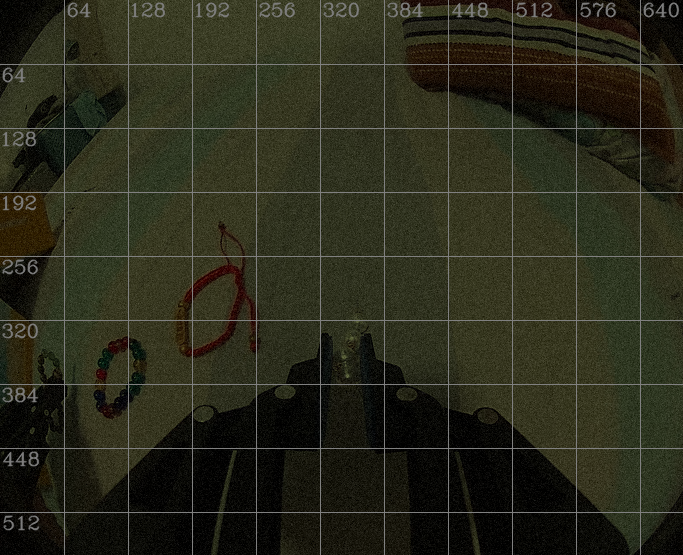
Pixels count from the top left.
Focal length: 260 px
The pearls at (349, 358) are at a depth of 13.2 cm.
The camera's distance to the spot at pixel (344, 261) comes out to 18.3 cm.
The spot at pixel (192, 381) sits 13.5 cm from the camera.
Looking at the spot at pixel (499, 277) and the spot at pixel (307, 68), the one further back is the spot at pixel (307, 68).
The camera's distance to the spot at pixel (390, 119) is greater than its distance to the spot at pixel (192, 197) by 8.7 cm.
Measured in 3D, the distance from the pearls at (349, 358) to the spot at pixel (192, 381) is 10.1 cm.
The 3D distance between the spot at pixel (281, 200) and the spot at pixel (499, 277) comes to 19.4 cm.
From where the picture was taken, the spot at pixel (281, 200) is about 22.7 cm away.
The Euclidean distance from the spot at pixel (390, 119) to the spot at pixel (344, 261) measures 27.6 cm.
